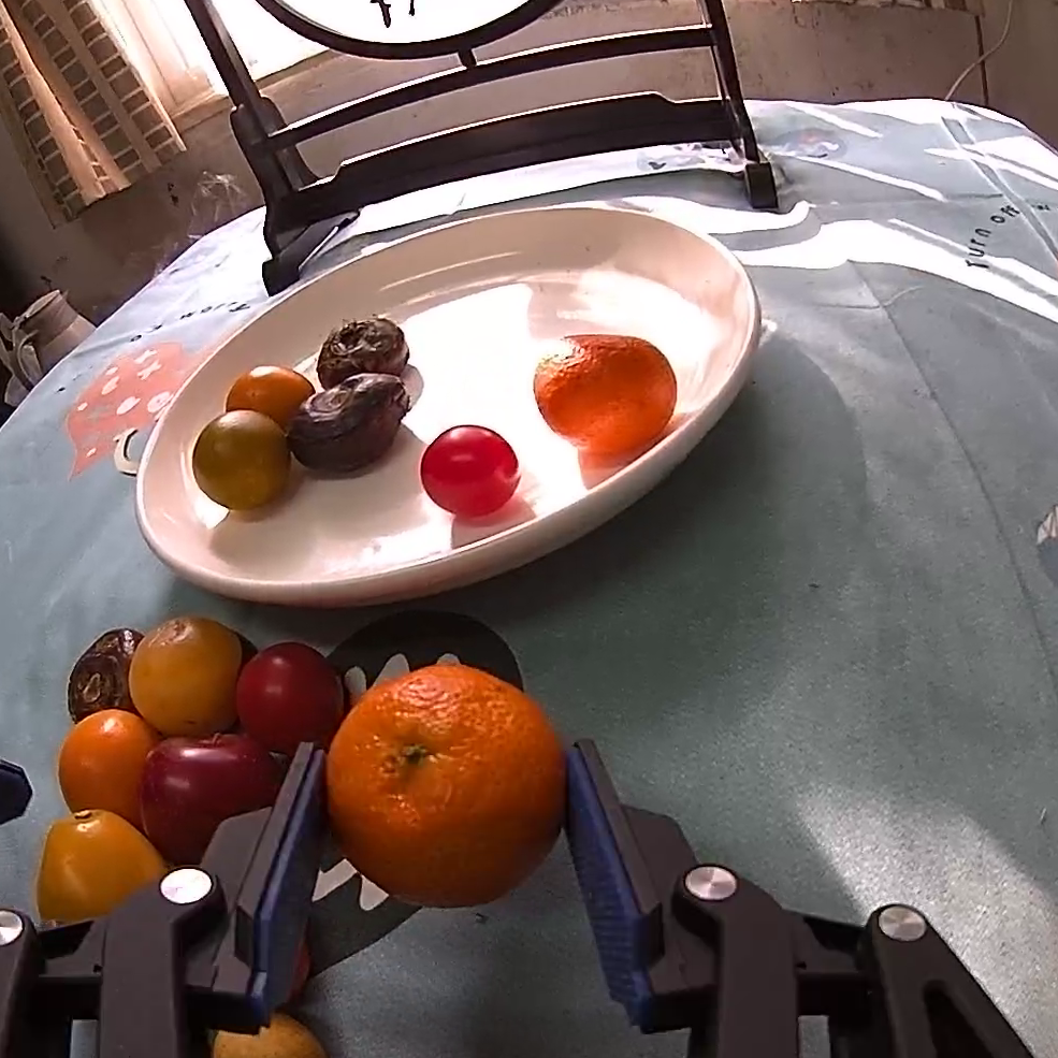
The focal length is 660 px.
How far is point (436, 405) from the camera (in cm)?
25.6
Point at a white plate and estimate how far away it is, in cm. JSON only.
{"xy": [480, 291], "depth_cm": 30.9}
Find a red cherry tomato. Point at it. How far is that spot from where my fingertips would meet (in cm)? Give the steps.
Where the fingertips would meet: pixel (457, 774), depth ≈ 12.9 cm
Red cherry tomato: pixel (468, 470), depth ≈ 19.0 cm
Forward = object depth - fingertip depth = 19.0 - 12.9 = 6.1 cm
Right of the fingertips ≈ 0.4 cm
Down from the fingertips ≈ -7.2 cm
Straight-line distance = sqrt(forward^2 + right^2 + down^2) = sqrt(6.1^2 + 0.4^2 + (-7.2)^2) = 9.4 cm
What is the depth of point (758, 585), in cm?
16.2
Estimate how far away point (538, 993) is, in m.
0.121
